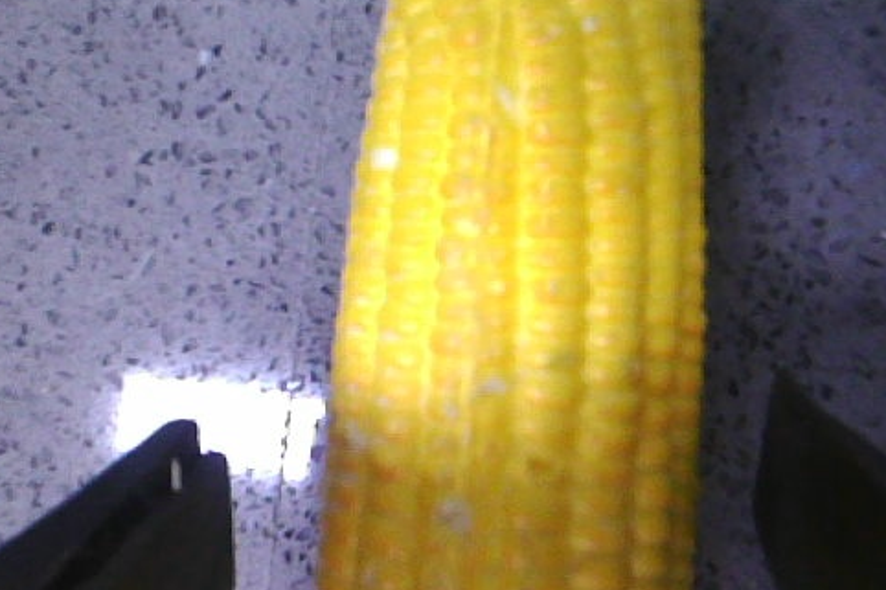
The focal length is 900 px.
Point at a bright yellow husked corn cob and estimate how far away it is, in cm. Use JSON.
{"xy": [510, 480], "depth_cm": 10.6}
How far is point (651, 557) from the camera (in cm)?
10.9
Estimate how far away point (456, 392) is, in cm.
10.8
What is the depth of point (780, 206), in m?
0.151
